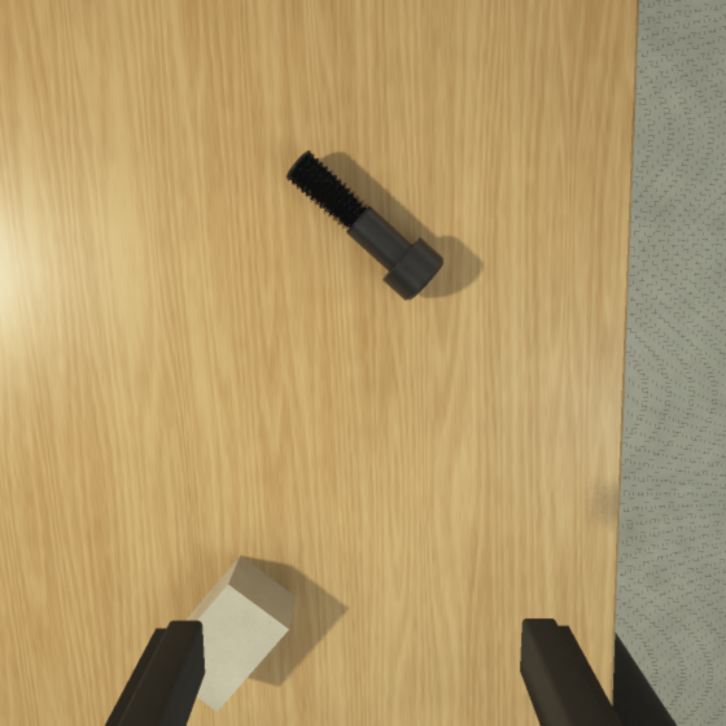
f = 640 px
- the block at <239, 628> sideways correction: left by 6 cm
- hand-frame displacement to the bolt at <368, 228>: right by 0 cm; up by 11 cm; forward by 13 cm
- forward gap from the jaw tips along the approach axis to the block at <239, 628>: 12 cm
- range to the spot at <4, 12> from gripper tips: 29 cm
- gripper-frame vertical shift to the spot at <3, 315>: up by 7 cm
